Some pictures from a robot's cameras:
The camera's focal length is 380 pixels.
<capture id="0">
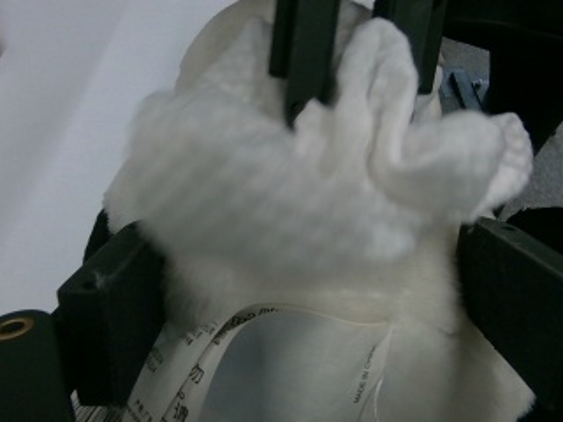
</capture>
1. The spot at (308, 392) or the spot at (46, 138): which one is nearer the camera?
the spot at (308, 392)
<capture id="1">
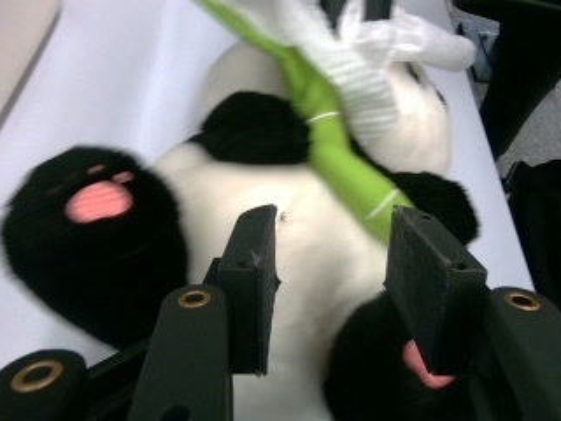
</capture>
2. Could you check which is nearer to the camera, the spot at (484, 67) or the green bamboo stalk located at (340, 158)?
the green bamboo stalk located at (340, 158)
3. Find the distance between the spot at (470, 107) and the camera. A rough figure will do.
roughly 302 mm
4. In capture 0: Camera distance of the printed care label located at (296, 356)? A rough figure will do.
roughly 76 mm
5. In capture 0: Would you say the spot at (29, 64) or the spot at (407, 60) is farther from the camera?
the spot at (29, 64)
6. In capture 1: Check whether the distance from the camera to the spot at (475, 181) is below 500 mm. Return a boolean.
true
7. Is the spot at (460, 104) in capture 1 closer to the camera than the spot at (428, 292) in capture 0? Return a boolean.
false
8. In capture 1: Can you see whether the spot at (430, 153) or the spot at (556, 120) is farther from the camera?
the spot at (556, 120)
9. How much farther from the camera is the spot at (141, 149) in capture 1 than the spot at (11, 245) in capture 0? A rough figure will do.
47 mm
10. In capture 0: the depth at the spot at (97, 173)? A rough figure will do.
roughly 256 mm
